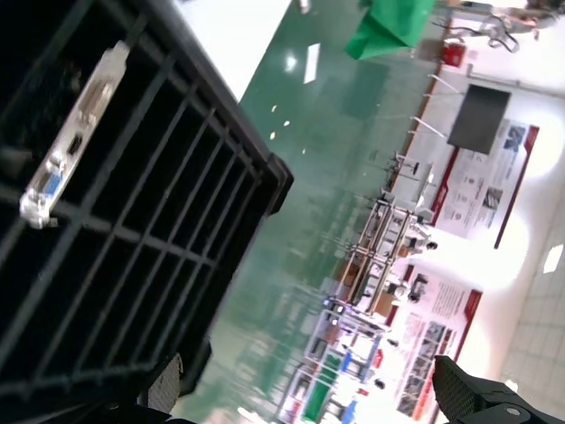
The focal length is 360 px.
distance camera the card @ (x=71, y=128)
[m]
Approx. 0.23 metres.
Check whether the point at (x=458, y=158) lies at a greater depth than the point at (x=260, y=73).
Yes.
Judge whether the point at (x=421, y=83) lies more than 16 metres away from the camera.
No.
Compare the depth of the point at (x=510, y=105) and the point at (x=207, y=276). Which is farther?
The point at (x=510, y=105).
